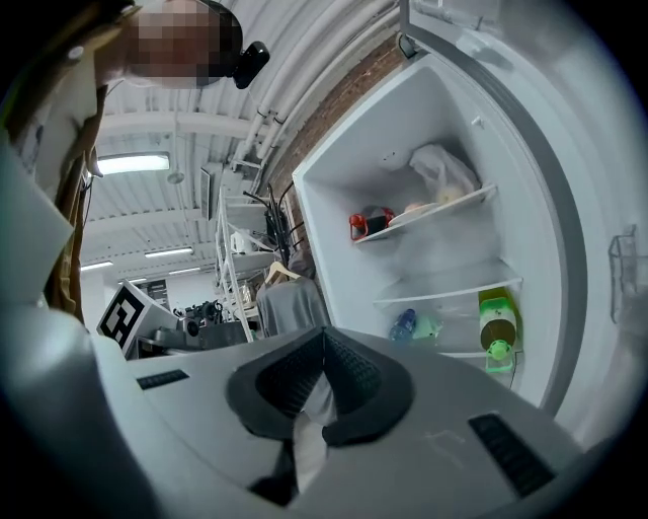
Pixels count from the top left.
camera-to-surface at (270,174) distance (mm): 1811
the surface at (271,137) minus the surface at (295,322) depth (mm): 497
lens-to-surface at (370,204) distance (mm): 621
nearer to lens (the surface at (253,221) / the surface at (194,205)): surface at (253,221)
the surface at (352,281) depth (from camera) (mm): 443
